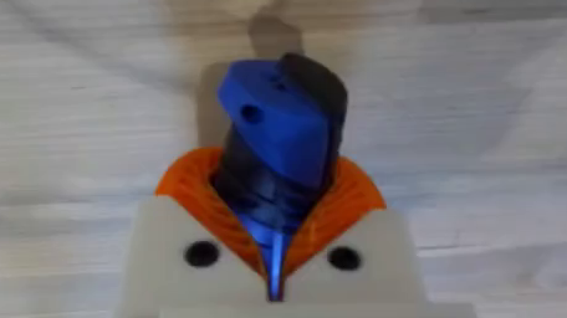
- Find which of the point at (x=531, y=168) and the point at (x=65, y=59) lies farther from the camera.
A) the point at (x=65, y=59)
B) the point at (x=531, y=168)
- B)
- From the camera, how far is the point at (x=511, y=116)?
A) 69.0 centimetres
B) 47.2 centimetres
C) 32.3 centimetres
D) 22.1 centimetres
- D)
- Depth reading at the point at (x=443, y=139)?
A) 49.0 centimetres
B) 22.7 centimetres
- B)
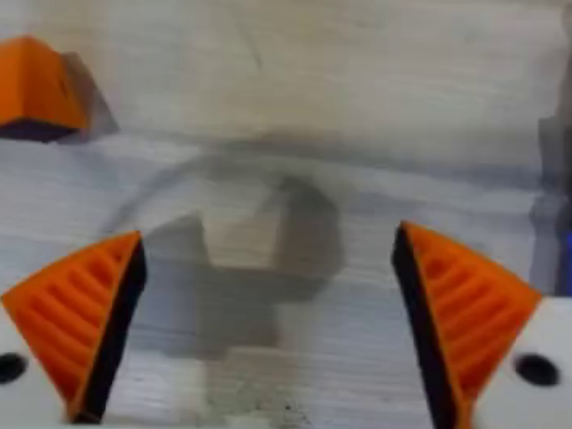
- From the camera, how far is the point at (x=24, y=170)?
A) 15.4 centimetres
B) 27.2 centimetres
C) 85.4 centimetres
D) 48.2 centimetres
- B)
- Depth reading at the point at (x=289, y=208)?
A) 100.6 centimetres
B) 53.5 centimetres
C) 28.5 centimetres
D) 15.2 centimetres
- C)
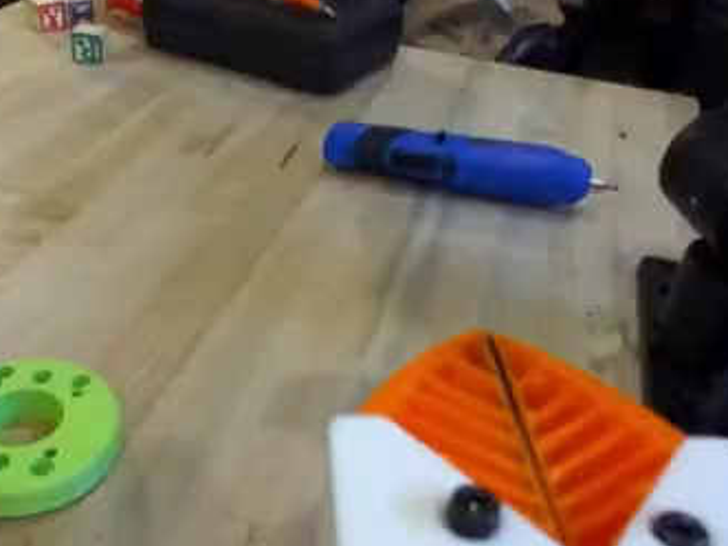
- From the camera, how far is the point at (x=320, y=439)?
A) 21.3 centimetres
B) 39.4 centimetres
- B)
- Depth reading at the point at (x=141, y=177)?
A) 36.0 centimetres
B) 60.2 centimetres
- B)
